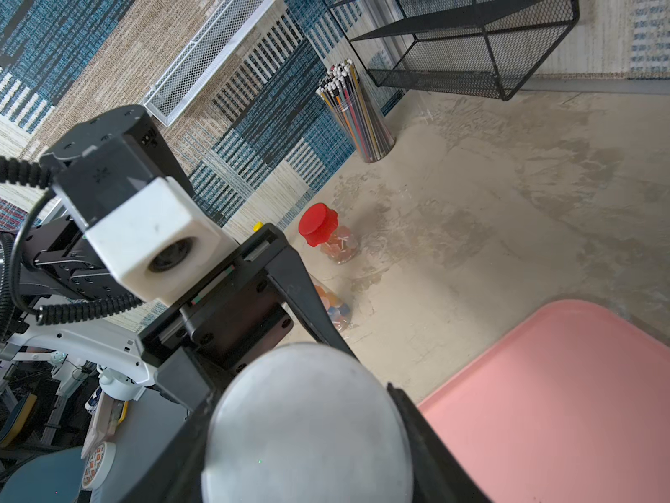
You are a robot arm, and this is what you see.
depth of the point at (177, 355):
13.5cm
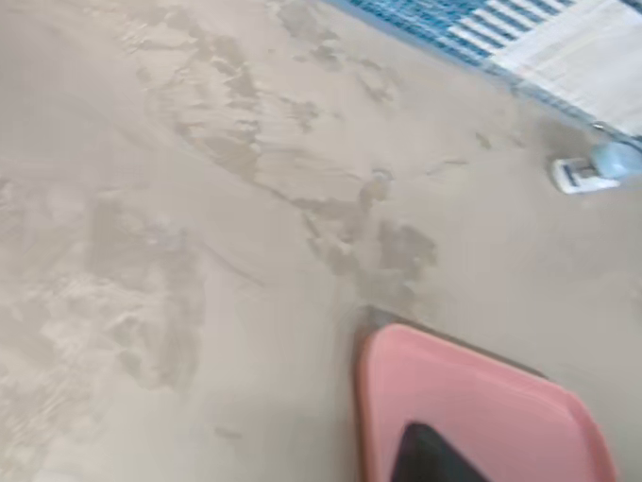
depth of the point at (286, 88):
45.5cm
